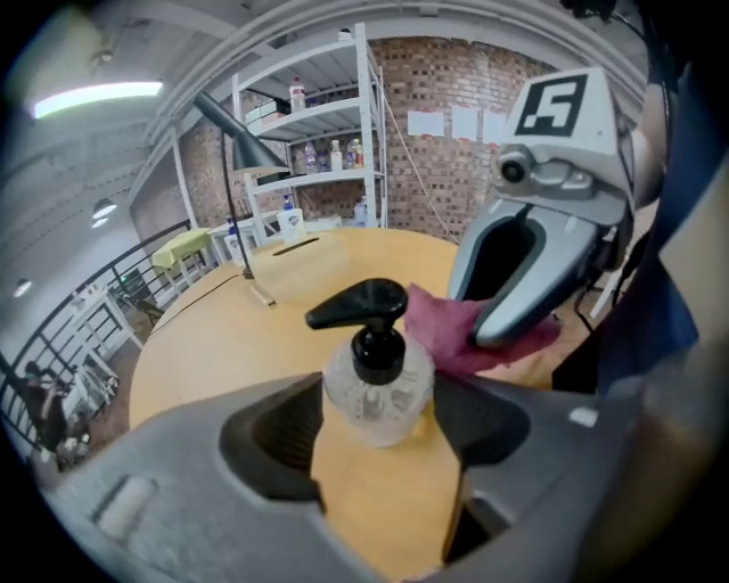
distance camera to the soap dispenser at (x=376, y=382) (cm) = 7
distance from camera to the point at (x=401, y=349) (cm) = 8
deeper of the point at (x=461, y=147) and the point at (x=340, y=212) = point at (x=340, y=212)
the point at (x=366, y=220) depth from viewpoint (cm) = 115
the point at (x=300, y=368) depth from viewpoint (cm) = 21
the point at (x=409, y=214) distance to camera (cm) = 146
the point at (x=302, y=221) depth value (cm) = 58
